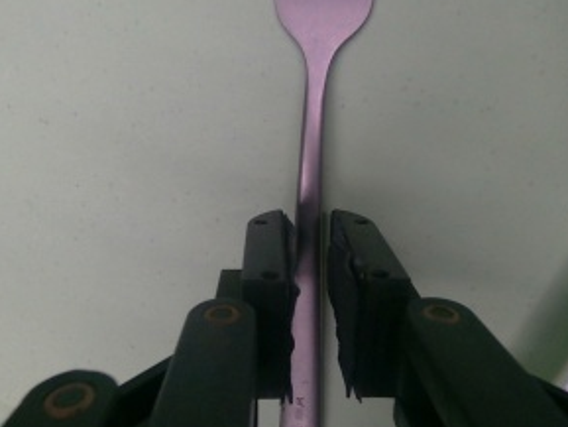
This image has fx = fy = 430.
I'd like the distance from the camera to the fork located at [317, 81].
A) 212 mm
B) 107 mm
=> B
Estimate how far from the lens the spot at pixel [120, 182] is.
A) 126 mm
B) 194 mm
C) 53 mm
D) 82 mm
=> A
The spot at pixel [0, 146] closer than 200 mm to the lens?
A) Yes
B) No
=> A
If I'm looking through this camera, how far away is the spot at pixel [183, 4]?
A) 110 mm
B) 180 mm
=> A
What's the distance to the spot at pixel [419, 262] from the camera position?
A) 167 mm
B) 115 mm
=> B
